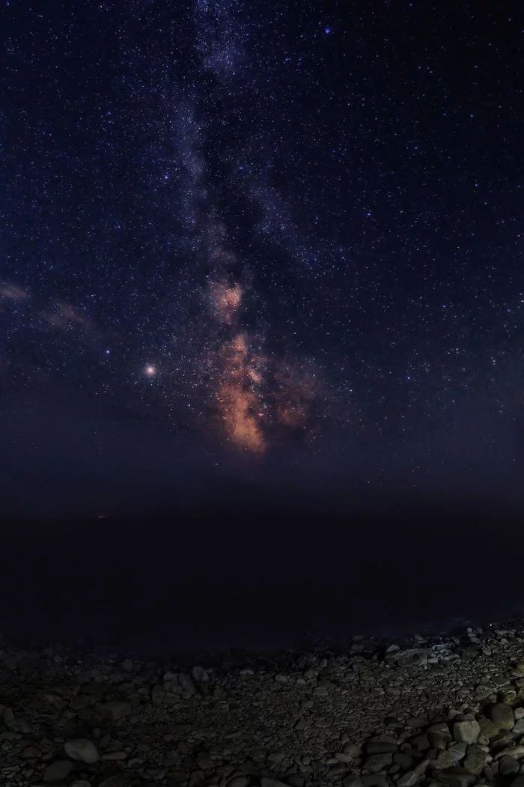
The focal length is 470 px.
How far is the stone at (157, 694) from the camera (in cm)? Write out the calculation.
Opposite edges: (158, 684), (158, 705)
Physical span ≈ 33.9 cm
Span in pixels = 705 − 684 = 21 px
Distance = focal length × physical span / span in pixels = 470 × 33.9 / 21 = 758.7 cm
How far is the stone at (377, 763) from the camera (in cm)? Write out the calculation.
Opposite edges: (363, 765), (392, 761)
Physical span ≈ 34.1 cm
Span in pixels = √((392 − 363)² + (765 − 761)²) = 29 px
Distance = focal length × physical span / span in pixels = 470 × 34.1 / 29 = 552.7 cm
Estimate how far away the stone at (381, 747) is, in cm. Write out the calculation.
Opposite edges: (365, 749), (397, 746)
Physical span ≈ 39.0 cm
Span in pixels = √((397 − 365)² + (749 − 746)²) = 32 px
Distance = focal length × physical span / span in pixels = 470 × 39.0 / 32 = 572.8 cm
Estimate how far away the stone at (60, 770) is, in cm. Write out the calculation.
Opposite edges: (44, 770), (73, 770)
Physical span ≈ 31.7 cm
Span in pixels = 73 − 44 = 29 px
Distance = focal length × physical span / span in pixels = 470 × 31.7 / 29 = 513.8 cm
